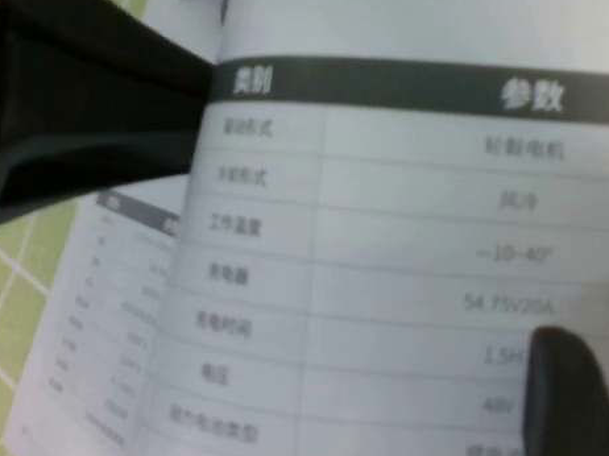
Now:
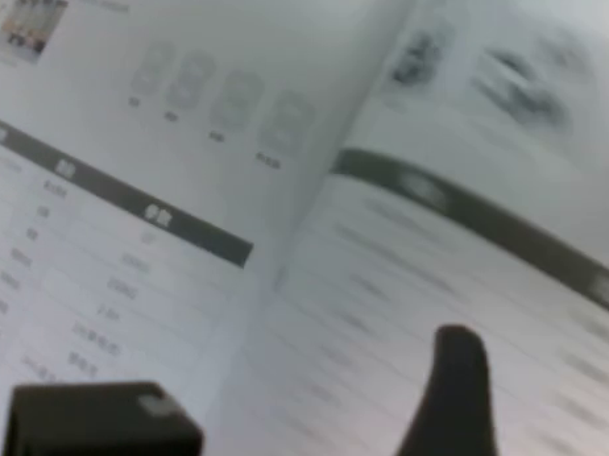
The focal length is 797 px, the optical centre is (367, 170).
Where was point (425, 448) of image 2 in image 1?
on the gripper
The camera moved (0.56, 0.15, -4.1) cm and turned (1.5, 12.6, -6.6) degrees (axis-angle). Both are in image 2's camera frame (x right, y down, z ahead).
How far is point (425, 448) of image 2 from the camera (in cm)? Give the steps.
In image 1: it moves with the camera, so can't triangulate
Depth ≈ 8.5 cm
